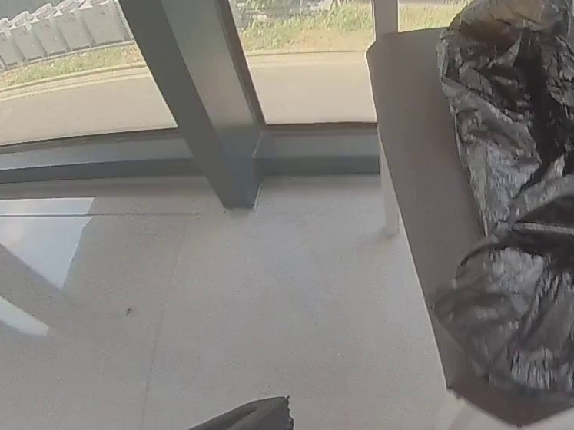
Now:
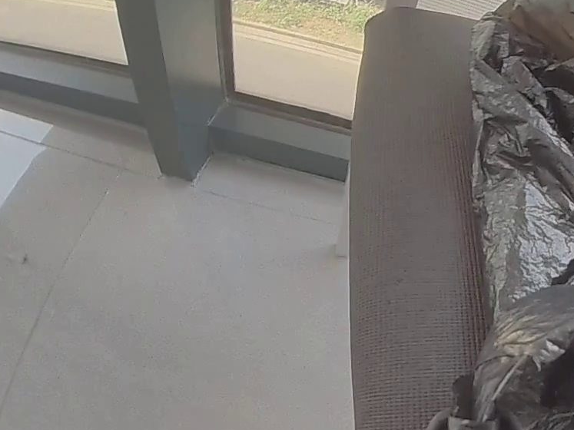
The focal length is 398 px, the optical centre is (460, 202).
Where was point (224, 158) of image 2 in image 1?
[273, 181]
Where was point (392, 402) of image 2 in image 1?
[444, 279]
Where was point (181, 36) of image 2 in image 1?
[214, 92]
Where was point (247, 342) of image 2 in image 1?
[333, 323]
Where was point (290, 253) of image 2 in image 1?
[349, 243]
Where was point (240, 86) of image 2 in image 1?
[269, 118]
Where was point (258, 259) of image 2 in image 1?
[325, 255]
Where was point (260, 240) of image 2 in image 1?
[322, 240]
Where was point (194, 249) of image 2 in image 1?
[270, 262]
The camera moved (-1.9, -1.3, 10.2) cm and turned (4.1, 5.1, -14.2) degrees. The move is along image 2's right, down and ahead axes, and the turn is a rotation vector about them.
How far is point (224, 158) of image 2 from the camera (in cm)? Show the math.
Same point in image 1: (273, 181)
Lens distortion: too large to triangulate
Estimated depth ~ 65.6 cm
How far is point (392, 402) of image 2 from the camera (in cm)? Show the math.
Same point in image 1: (444, 279)
Lens distortion: too large to triangulate
Estimated depth ~ 12.7 cm
